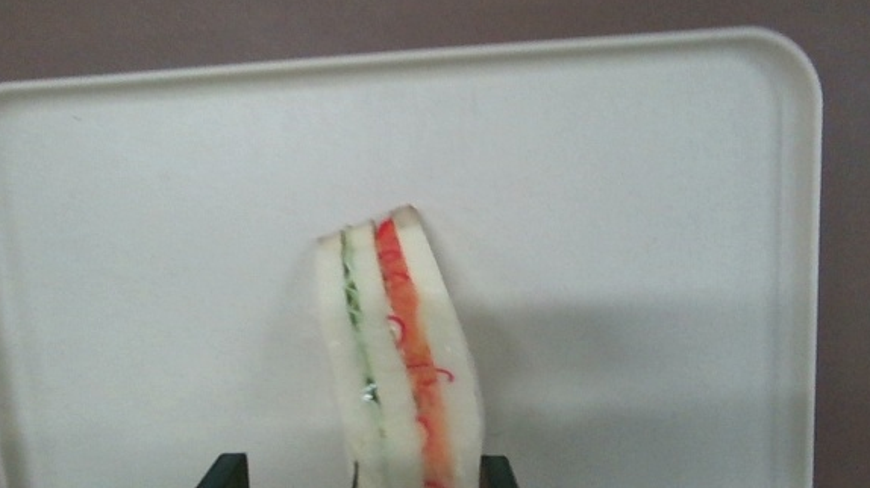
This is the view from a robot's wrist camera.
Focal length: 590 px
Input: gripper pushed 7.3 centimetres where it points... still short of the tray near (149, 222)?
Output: yep
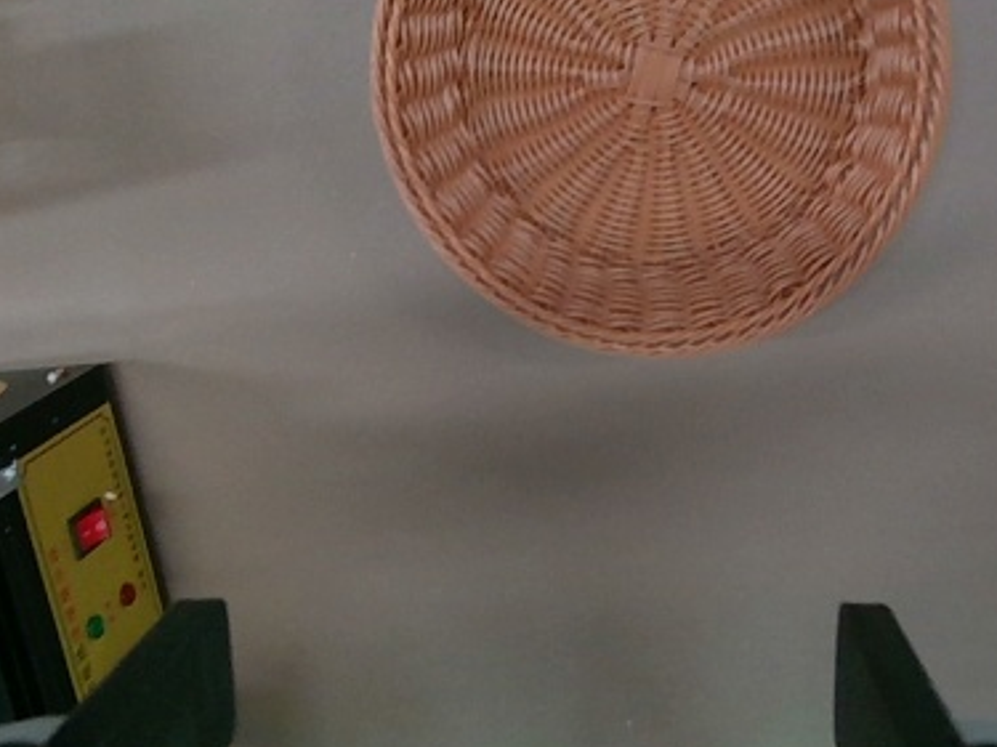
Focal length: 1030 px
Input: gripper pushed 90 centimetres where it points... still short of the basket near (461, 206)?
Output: nope
